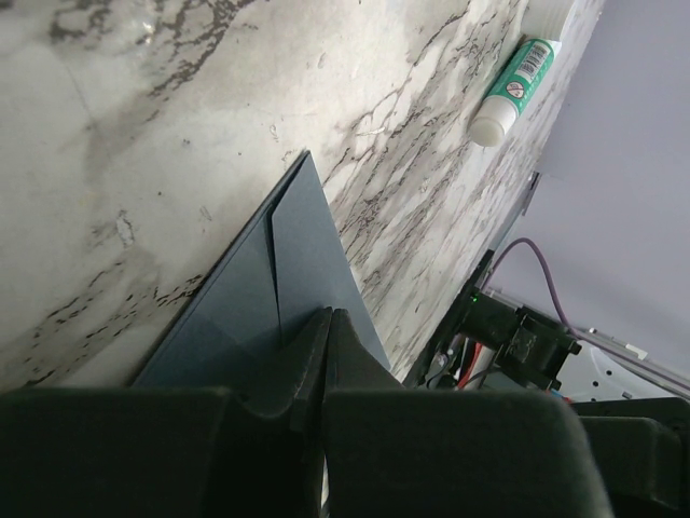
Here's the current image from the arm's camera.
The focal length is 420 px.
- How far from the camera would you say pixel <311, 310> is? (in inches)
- 5.5 in
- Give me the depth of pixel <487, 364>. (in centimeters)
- 57.6 cm
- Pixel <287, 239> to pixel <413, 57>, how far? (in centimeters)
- 6.7 cm
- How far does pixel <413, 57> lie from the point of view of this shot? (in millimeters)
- 124 mm
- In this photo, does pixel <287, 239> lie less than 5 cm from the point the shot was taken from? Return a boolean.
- False
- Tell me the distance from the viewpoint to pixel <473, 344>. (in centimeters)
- 57.8 cm
